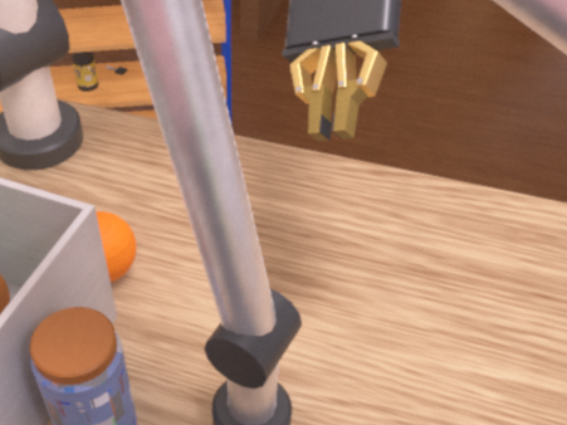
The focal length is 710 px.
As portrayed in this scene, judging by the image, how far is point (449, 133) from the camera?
87.67 inches

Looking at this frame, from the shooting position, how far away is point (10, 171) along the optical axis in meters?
0.939

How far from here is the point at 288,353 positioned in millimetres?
751

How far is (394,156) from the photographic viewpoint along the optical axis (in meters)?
2.143

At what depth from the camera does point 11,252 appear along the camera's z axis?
2.455 feet

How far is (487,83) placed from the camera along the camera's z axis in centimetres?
241.9

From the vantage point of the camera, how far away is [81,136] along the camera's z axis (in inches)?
38.34

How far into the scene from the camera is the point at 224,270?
0.514 m

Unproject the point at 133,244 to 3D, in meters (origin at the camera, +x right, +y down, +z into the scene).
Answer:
(-0.168, 0.036, 0.789)

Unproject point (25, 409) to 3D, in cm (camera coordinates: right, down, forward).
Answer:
(-23.6, 18.1, 62.5)

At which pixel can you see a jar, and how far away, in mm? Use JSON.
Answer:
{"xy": [84, 382], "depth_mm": 559}
